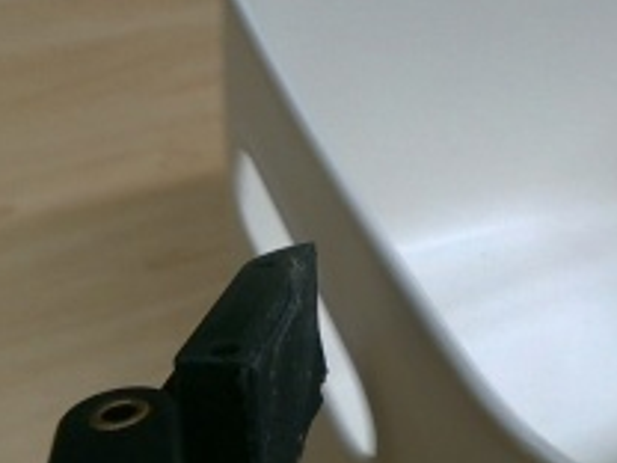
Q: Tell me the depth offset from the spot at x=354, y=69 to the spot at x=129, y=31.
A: About 5.9 inches.
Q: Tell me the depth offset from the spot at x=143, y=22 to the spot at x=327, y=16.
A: About -6.7 inches.
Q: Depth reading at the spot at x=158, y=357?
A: About 9.9 inches.
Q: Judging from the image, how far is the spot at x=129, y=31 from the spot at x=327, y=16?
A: About 7.8 inches.
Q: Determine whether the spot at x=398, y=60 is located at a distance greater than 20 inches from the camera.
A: No.
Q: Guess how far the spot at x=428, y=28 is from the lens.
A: About 9.8 inches.
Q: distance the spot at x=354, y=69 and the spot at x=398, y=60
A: About 0.7 inches.
